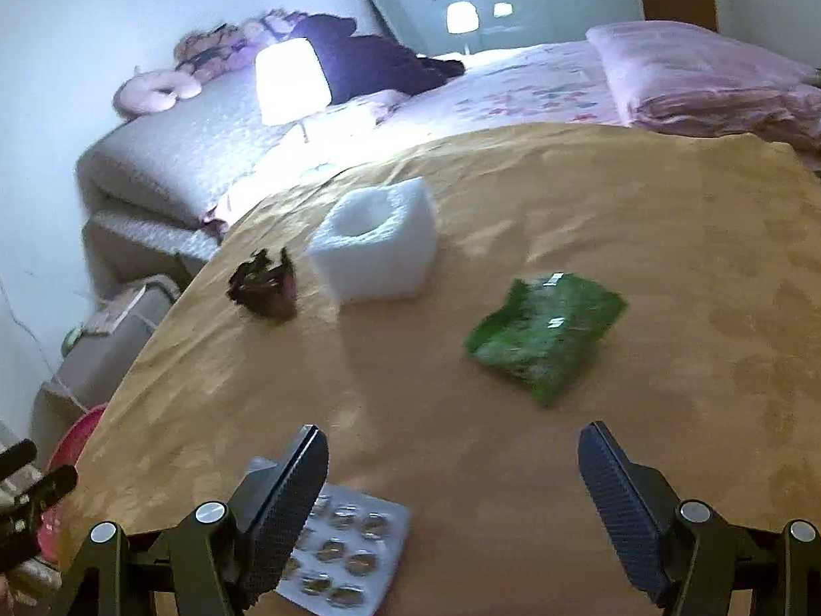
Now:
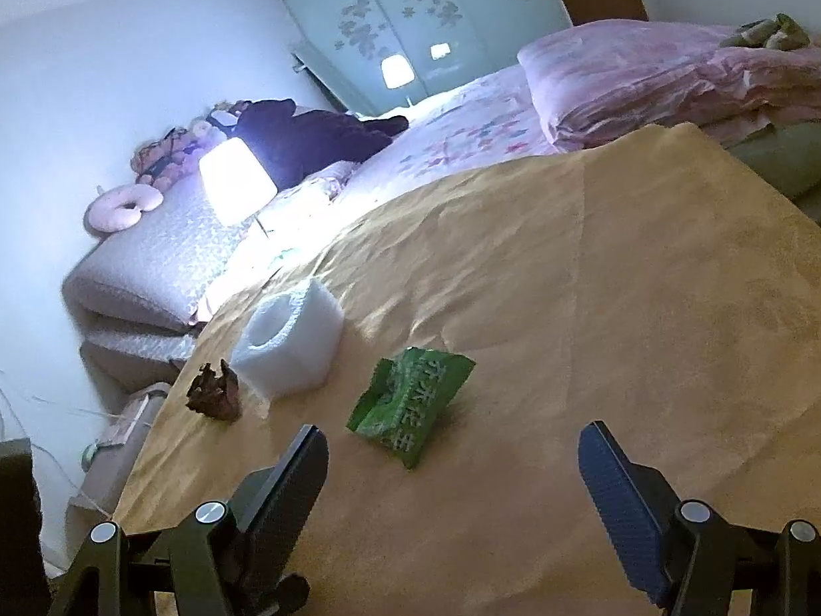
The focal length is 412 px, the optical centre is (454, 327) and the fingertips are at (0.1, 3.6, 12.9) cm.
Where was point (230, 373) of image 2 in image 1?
[289, 265]
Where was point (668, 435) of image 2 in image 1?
[798, 415]
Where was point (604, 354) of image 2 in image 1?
[743, 328]
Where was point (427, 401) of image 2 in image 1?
[582, 334]
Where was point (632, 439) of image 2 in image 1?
[773, 412]
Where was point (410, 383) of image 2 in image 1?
[567, 310]
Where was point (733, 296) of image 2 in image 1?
out of view
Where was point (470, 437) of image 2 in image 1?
[616, 383]
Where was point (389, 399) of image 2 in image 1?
[524, 326]
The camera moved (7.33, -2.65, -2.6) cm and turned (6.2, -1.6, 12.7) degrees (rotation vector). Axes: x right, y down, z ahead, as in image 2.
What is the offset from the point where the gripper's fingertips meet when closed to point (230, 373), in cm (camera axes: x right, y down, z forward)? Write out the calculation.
Same point in image 1: (289, 265)
Lens distortion: too large to triangulate
Depth by eye ≈ 29.7 cm
Right of the camera ≈ -18.2 cm
Down from the camera ≈ 3.7 cm
Offset = (right, down, depth) - fingertips = (-18.2, 3.7, 29.7) - (0.1, 3.6, 12.9) = (-18.3, 0.1, 16.8) cm
Between the fingers? no
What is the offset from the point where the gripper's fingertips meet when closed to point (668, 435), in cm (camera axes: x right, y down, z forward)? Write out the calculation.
Same point in image 1: (798, 415)
Lens distortion: too large to triangulate
Depth by eye ≈ 14.6 cm
Right of the camera ≈ 8.6 cm
Down from the camera ≈ 4.3 cm
Offset = (right, down, depth) - fingertips = (8.6, 4.3, 14.6) - (0.1, 3.6, 12.9) = (8.5, 0.7, 1.7) cm
Between the fingers? no
